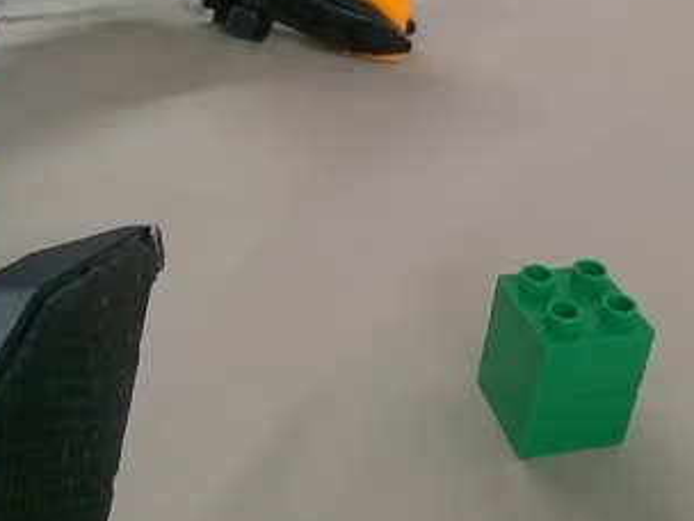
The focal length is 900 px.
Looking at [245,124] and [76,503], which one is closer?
[76,503]

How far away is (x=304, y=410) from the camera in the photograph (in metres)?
0.248

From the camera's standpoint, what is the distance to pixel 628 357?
227 millimetres

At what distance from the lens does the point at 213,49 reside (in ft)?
1.502

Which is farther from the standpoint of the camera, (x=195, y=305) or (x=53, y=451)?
(x=195, y=305)

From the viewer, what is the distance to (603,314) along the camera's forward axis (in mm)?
226

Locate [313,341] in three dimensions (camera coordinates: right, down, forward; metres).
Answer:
(-0.009, 0.023, 0.271)

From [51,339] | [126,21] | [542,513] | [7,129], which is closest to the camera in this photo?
[51,339]

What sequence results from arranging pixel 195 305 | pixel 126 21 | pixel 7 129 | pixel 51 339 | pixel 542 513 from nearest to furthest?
pixel 51 339 → pixel 542 513 → pixel 195 305 → pixel 7 129 → pixel 126 21

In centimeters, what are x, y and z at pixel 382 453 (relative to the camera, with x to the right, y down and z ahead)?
(1.0, 4.9, 23.7)

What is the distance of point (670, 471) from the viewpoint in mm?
237

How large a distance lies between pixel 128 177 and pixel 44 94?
0.083m

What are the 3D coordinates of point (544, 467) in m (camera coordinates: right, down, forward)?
(0.052, 0.053, 0.237)

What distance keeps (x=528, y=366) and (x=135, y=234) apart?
15.2cm

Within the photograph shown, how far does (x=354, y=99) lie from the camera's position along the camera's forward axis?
42.3 centimetres

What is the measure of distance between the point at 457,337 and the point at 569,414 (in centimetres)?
5.4

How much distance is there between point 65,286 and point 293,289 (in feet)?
0.689

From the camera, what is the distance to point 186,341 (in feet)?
0.876

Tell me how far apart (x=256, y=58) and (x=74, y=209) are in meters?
0.163

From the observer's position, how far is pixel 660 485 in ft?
0.765

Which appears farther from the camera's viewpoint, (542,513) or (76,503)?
(542,513)

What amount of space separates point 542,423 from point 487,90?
249 mm

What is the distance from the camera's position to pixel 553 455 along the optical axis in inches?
9.44
